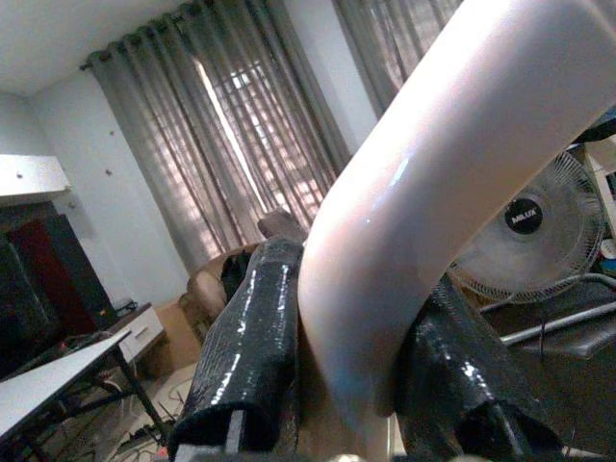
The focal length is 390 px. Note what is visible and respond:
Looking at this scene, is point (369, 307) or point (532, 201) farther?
point (532, 201)

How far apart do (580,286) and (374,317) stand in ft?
4.275

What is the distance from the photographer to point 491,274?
39.79 inches

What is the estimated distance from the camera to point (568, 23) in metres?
0.081

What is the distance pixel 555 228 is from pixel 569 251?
2.80 inches

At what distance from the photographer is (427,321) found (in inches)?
2.55

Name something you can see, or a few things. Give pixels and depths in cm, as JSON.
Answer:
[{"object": "fan", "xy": [526, 240], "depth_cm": 100.2}]

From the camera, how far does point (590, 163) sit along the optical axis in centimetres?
118.2

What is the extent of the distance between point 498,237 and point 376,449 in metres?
1.055

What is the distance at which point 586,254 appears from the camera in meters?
1.007

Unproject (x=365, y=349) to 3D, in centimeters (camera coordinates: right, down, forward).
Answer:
(1.0, 2.1, 6.4)

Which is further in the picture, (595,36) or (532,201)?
(532,201)

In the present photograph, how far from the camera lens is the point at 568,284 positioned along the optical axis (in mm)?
1016

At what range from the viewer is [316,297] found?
0.216ft

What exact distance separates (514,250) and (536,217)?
0.101m

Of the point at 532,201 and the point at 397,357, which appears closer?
the point at 397,357

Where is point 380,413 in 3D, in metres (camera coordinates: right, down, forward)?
(0.013, 0.034, 0.069)

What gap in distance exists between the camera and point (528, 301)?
1.020 metres
